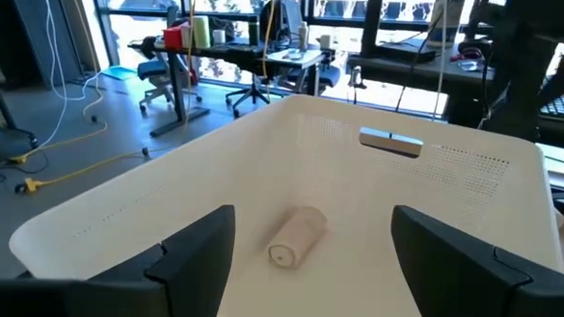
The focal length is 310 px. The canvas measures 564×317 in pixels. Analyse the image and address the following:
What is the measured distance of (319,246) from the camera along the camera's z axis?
480 mm

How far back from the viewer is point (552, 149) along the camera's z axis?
80.4 cm

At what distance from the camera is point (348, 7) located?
3016mm

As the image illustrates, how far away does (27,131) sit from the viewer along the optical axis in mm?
2557

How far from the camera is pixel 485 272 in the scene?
0.203 feet

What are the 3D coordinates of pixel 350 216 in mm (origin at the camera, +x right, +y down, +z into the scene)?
(106, 90, 486)

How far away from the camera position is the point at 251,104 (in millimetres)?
3442

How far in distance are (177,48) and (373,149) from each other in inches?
85.48

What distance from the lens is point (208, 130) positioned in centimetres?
293.6

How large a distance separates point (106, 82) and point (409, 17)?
149.44 inches

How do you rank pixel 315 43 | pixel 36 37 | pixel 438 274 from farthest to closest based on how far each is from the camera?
1. pixel 36 37
2. pixel 315 43
3. pixel 438 274

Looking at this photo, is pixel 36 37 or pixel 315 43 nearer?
pixel 315 43

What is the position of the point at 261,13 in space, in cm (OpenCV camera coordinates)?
(-15.4, -109.0, 237.4)

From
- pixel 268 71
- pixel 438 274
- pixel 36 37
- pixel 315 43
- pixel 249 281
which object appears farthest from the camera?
pixel 36 37

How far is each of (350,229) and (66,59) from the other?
470.6 centimetres

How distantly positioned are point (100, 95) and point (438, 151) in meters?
4.179

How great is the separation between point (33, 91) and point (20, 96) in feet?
0.735

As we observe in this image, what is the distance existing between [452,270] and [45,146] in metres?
3.214

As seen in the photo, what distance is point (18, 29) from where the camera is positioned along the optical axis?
3.525 m

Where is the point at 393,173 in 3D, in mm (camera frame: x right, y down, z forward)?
(152, 21, 426)

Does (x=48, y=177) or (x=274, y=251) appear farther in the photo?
(x=48, y=177)

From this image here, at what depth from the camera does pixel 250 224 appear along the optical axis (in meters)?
0.429
